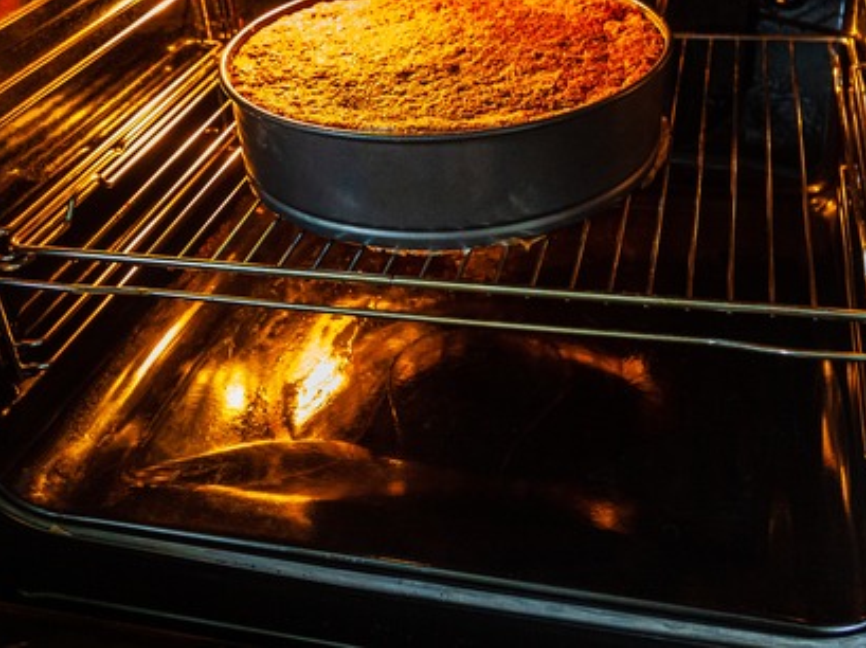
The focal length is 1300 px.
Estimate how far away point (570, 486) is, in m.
0.64
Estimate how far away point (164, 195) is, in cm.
74.2
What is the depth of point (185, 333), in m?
0.76
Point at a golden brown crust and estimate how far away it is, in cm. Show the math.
Pixel: (445, 56)
Edge pixels: (229, 73), (661, 39)
Size in the image = √((661 - 229)² + (73 - 39)²) = 433 px
Real size ≈ 21.7 cm
Distance = focal length × real size / size in the image = 1300 × 21.7 / 433 = 65.2 cm
